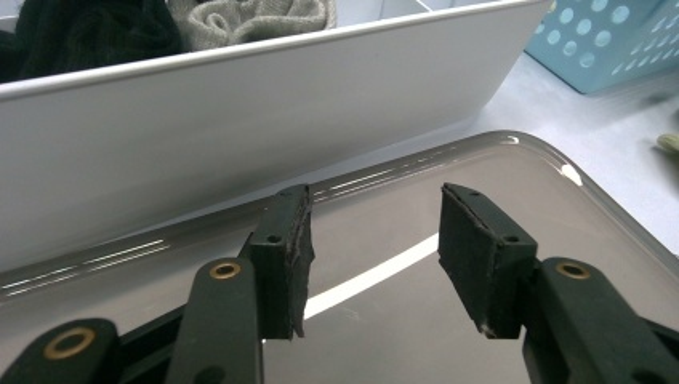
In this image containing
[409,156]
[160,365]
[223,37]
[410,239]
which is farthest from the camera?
[409,156]

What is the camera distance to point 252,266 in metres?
0.069

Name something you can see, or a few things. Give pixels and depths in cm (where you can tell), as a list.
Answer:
- grey sock (257,16)
- black sock (88,31): 11.4 cm
- shiny metal tray (519,184): 18.6 cm
- white divided organizer (241,120): 12.0 cm

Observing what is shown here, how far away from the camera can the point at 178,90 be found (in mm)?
98

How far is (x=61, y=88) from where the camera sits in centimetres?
8.3

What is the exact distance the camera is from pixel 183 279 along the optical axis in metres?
0.134

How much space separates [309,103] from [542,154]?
5.88 inches

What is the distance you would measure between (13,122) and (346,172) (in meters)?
0.124

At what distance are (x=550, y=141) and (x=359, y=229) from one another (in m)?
0.142

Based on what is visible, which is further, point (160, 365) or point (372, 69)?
point (372, 69)

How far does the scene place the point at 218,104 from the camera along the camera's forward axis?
11.0 centimetres

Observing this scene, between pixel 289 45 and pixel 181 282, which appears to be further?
pixel 181 282

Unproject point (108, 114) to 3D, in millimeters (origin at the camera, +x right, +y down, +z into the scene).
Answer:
(-63, -21, 94)

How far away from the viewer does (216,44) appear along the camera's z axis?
0.407 feet

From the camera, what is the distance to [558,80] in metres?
0.257

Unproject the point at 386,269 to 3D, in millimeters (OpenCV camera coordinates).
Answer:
(19, 33, 147)

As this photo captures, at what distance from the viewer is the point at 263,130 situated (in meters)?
0.130

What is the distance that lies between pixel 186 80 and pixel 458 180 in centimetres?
13.8
